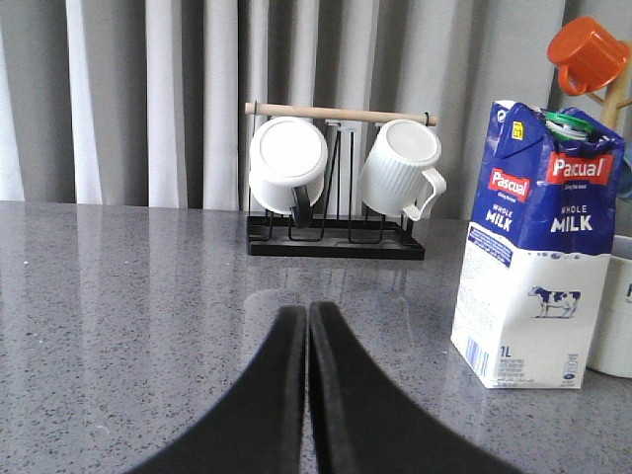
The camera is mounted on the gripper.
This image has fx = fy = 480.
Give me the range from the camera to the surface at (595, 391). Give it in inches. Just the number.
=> 14.2
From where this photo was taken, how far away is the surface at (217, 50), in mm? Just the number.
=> 695
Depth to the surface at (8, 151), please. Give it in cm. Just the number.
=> 70.4
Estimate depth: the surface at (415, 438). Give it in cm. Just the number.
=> 6.4
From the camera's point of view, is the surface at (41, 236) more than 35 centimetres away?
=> Yes.
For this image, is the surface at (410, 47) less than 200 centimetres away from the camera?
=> Yes.
